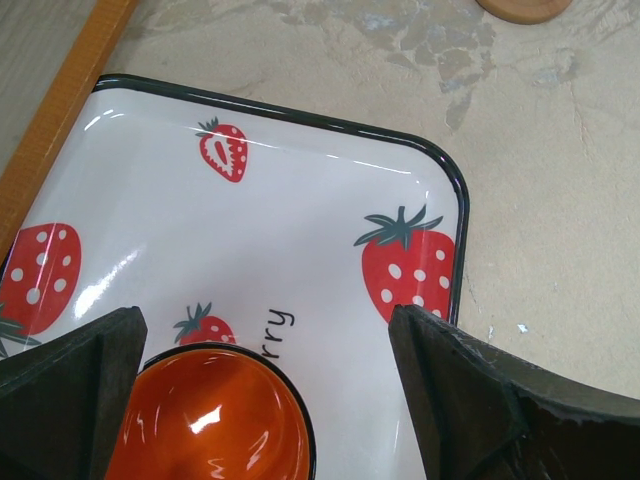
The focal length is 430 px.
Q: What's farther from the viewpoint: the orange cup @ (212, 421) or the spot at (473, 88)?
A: The spot at (473, 88).
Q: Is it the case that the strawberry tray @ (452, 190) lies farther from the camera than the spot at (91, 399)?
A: Yes.
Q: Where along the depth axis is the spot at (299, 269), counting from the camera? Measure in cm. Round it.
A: 27 centimetres.
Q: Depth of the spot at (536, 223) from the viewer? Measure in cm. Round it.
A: 30 centimetres.
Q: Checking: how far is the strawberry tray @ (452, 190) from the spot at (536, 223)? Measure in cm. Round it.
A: 7 centimetres.
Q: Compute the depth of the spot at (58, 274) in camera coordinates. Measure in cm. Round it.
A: 24 centimetres.
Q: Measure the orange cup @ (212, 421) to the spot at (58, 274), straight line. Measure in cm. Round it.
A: 13 centimetres.
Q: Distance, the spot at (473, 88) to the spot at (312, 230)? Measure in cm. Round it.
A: 16 centimetres.
